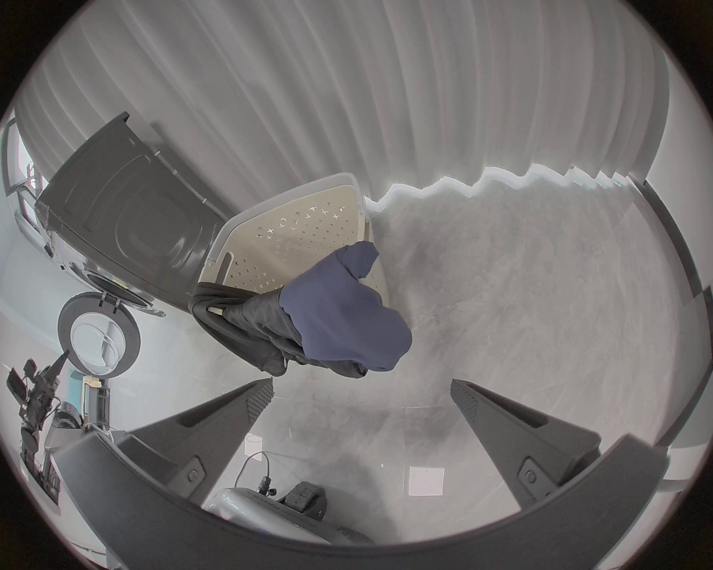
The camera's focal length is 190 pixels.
I'm trying to tell which is farther from the camera, the surface at column 350, row 420 or the surface at column 197, row 169. Format: JSON -> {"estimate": "surface at column 197, row 169"}
Estimate the true distance between the surface at column 526, row 225 and the surface at column 361, row 419. Use inches. Format: JSON -> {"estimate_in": 33.2}
Given 10 inches, is the surface at column 361, row 419 nearer the camera than that? Format: JSON -> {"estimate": false}
What's the length of the vector from the surface at column 350, row 420 to the surface at column 462, row 326 (inches)? Format: JSON -> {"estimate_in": 15.9}
